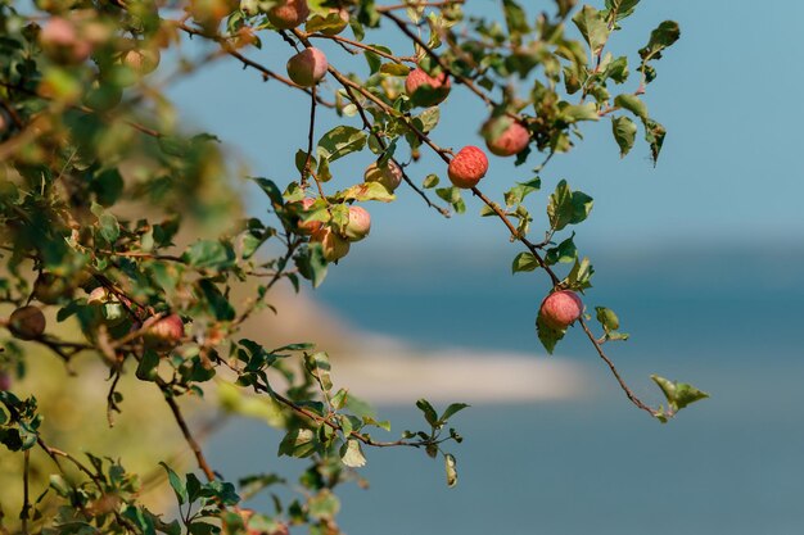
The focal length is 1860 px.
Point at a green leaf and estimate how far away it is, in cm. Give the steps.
Pixel: (366, 193)
Opposite edges: (335, 194), (396, 196)
Span in the image = sqrt((396 - 335)^2 + (196 - 194)^2) = 61 px
True span ≈ 7.3 cm
Distance from the camera = focal length * true span / span in the image = 1860 * 7.3 / 61 = 222.6 cm
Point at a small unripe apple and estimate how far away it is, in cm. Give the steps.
Pixel: (505, 136)
Opposite edges: (482, 128), (528, 143)
Span in the image = sqrt((528 - 482)^2 + (143 - 128)^2) = 48 px
True span ≈ 5.0 cm
Distance from the camera = focal length * true span / span in the image = 1860 * 5.0 / 48 = 193.8 cm
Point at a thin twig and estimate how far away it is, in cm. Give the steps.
Pixel: (614, 371)
Opposite edges: (578, 320), (654, 417)
Span in the image = sqrt((654 - 578)^2 + (417 - 320)^2) = 123 px
True span ≈ 14.9 cm
Distance from the camera = focal length * true span / span in the image = 1860 * 14.9 / 123 = 225.3 cm
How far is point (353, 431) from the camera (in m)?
2.287
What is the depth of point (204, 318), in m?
1.817
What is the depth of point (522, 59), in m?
1.824
